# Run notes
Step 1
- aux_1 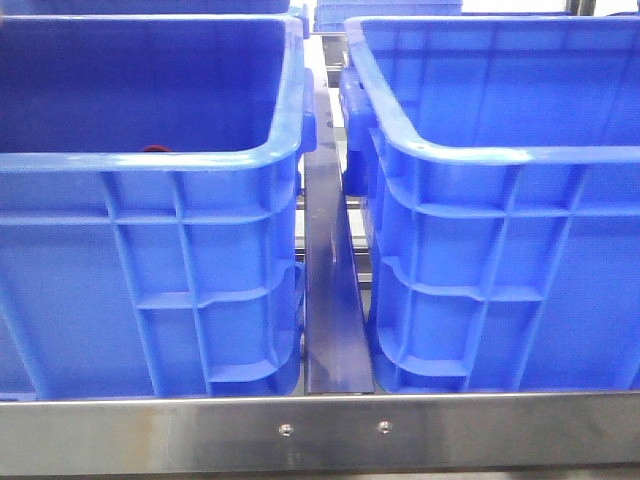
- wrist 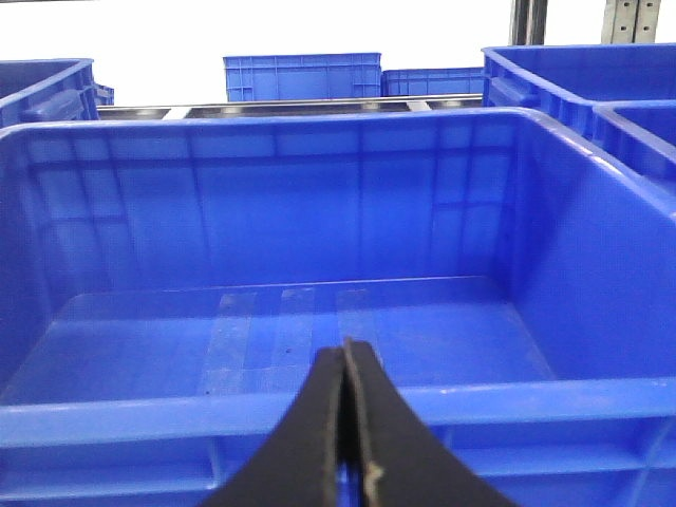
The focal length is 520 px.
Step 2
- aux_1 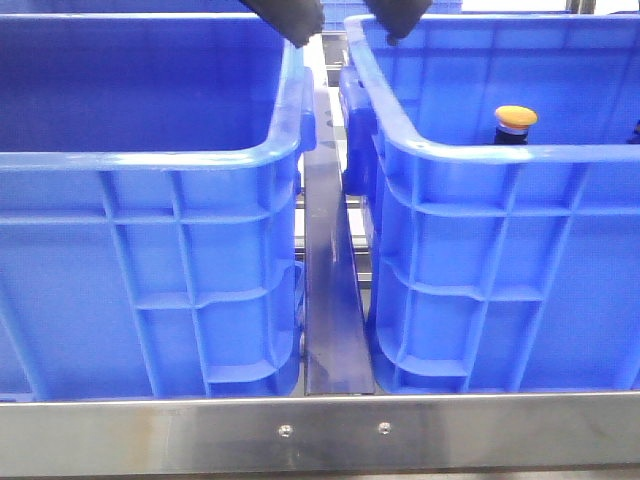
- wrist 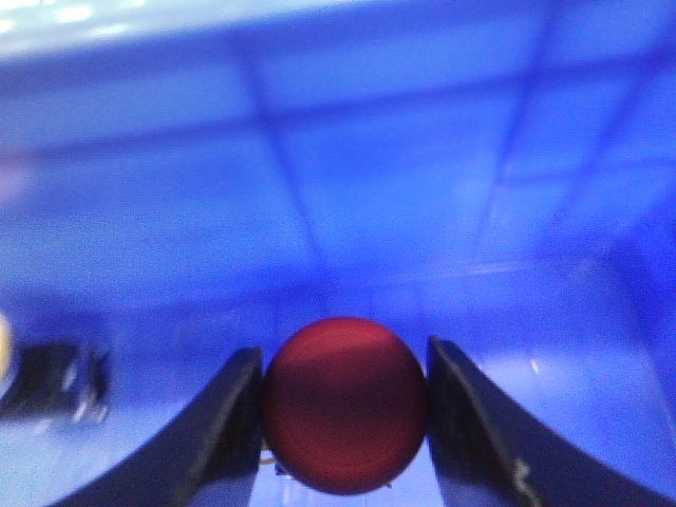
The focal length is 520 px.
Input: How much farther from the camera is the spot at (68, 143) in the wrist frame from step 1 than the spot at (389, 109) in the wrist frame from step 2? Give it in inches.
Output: 11.1 inches
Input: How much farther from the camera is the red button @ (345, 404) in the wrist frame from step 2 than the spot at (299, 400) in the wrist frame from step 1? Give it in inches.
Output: 0.8 inches
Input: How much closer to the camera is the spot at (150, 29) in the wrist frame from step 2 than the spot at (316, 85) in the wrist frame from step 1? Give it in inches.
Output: 43.3 inches
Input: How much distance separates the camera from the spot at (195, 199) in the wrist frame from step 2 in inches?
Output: 5.6 inches
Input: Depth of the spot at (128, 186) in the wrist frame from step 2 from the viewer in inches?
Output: 5.2 inches
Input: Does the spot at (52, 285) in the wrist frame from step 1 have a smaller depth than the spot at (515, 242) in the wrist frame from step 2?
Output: no
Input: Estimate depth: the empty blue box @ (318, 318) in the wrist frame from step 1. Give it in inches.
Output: 16.6 inches
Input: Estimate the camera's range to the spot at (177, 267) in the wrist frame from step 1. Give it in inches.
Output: 17.7 inches
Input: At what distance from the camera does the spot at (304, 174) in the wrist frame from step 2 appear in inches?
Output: 5.4 inches
